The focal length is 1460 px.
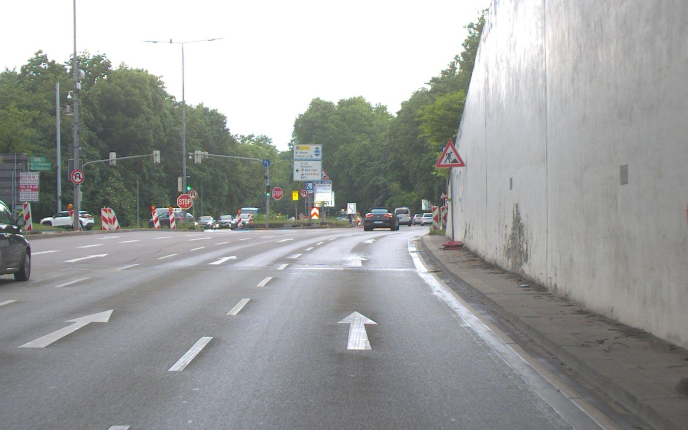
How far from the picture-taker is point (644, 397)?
10.2 meters

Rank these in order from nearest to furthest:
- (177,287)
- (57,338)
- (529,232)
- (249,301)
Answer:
(57,338) → (249,301) → (177,287) → (529,232)

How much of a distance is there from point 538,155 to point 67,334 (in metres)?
11.2

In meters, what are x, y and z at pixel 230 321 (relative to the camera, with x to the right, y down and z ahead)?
(-1.32, 1.23, 17.05)

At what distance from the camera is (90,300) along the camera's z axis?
1949 cm

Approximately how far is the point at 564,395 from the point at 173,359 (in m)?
3.82

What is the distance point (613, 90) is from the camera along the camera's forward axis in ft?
55.8

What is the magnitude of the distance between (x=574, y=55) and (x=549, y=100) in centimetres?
259

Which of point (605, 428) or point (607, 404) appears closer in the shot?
point (605, 428)

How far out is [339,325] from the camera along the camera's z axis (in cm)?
1669

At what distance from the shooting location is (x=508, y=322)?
57.9ft

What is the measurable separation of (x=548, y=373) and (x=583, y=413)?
2.33m

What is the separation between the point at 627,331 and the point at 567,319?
1.64m

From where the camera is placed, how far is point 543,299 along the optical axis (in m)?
19.5

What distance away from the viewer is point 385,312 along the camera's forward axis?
62.1 feet

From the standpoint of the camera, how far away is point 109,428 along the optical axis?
30.6 feet

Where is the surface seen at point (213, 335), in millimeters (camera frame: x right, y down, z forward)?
(-1370, 1252, 15319)

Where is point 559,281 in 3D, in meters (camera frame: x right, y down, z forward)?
(3.13, 0.96, 21.29)

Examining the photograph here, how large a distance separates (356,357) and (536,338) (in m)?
2.81

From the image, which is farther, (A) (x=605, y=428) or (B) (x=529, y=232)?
(B) (x=529, y=232)

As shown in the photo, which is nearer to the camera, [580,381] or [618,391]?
[618,391]

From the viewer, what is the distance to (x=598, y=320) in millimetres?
16425

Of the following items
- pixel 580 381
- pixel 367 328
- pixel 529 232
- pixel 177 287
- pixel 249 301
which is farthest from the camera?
pixel 529 232
